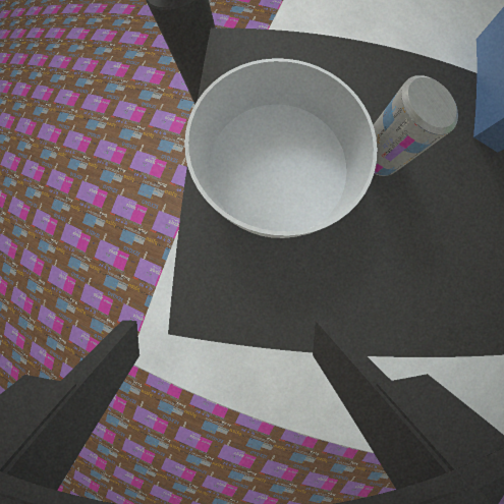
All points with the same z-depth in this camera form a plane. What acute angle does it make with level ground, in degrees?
Approximately 3°.
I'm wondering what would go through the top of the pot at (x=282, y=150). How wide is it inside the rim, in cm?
Approximately 16.0 cm.
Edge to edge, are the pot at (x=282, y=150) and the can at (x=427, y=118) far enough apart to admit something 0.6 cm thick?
Yes.
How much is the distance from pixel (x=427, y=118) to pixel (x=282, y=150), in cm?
Approximately 16.7 cm.
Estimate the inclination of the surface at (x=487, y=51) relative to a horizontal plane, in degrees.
Approximately 90°.
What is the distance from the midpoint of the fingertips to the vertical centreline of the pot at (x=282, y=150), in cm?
Approximately 14.0 cm.
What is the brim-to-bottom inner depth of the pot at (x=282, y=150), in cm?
Approximately 8.0 cm.
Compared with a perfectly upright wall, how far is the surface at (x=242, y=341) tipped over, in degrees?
Approximately 87°.
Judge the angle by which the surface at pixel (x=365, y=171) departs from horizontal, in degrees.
Approximately 88°.
